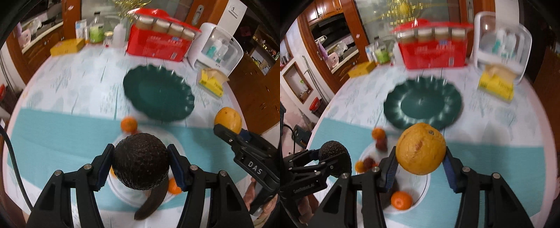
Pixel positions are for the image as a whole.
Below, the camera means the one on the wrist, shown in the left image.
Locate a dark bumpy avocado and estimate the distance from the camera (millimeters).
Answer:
[141, 160], 80 millimeters

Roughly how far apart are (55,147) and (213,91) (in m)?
0.603

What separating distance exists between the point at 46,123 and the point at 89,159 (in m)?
0.172

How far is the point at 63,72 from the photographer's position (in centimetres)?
31.9

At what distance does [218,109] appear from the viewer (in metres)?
0.376

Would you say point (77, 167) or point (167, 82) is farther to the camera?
point (167, 82)

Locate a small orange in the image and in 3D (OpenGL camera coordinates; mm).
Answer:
(128, 124), at (-23, -11, -239)

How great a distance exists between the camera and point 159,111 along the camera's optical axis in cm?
30.0

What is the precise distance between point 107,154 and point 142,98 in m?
0.244

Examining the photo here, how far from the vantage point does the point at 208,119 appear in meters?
0.336

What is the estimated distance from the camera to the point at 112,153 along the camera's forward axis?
99mm

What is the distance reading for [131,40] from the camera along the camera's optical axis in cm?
35.5

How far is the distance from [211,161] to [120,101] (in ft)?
1.091

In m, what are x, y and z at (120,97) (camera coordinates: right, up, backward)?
(-0.054, 0.063, -0.308)

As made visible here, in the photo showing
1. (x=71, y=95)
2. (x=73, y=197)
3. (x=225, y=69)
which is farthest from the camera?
(x=225, y=69)

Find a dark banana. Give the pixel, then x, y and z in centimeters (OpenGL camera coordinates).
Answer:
(152,201), at (2.7, -16.8, -17.0)

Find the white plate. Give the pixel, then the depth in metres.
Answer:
[120, 190], 0.197 metres

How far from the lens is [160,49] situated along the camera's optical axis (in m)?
0.398

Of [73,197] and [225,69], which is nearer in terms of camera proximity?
[73,197]

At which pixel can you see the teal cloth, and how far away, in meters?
(52, 133), 0.218 meters

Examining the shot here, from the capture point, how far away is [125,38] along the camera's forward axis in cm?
42.5

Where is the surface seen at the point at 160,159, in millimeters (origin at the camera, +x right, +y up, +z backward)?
(18, -35, -86)
